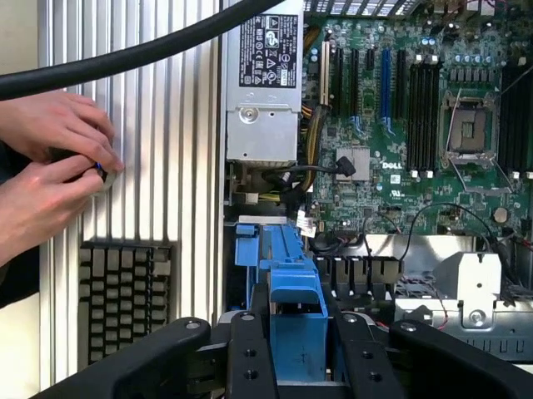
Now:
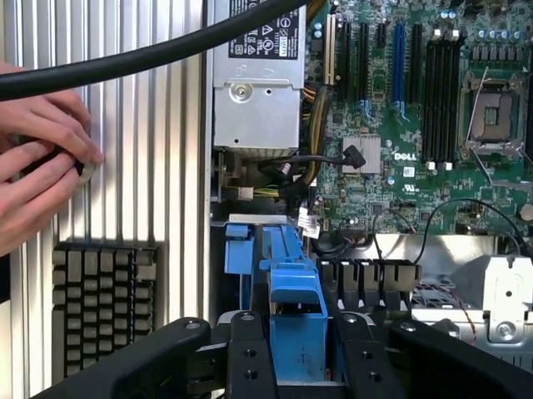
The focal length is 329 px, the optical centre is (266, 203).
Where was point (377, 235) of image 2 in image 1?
[367, 235]
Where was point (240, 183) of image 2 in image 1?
[246, 189]
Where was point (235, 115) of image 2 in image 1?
[244, 133]
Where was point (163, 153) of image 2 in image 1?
[177, 162]
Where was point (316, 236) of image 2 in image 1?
[312, 235]
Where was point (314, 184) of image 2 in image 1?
[311, 190]
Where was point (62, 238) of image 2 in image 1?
[86, 238]
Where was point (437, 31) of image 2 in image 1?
[418, 56]
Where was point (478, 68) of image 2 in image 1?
[455, 88]
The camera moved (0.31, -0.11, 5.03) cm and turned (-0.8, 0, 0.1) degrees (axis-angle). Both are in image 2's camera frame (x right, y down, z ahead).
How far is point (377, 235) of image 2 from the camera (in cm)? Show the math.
Match in image 1: (367, 235)
Lens distortion: small
With the camera's turn undone = (367, 235) rotated by (0.8, 0, -0.1) degrees = (367, 230)
Disparity in x = 367 - 377 = -10 px
Pixels from centre = 367 - 266 = 101 px
Depth = (focal length · move right - pixels from centre · move ahead) / disparity = (329 · 0.31 - 101 · 5.03) / (-10) = (101.99 - 508.03) / (-10) = -406.04 / (-10) = 40.6 cm
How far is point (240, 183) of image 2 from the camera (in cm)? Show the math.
Match in image 1: (246, 189)
Lens distortion: small
With the camera's turn undone = (246, 189) rotated by (0.8, 0, -0.1) degrees = (246, 184)
Disparity in x = 246 - 240 = 6 px, too small to triangulate
Estimated depth ≈ 37.4 cm
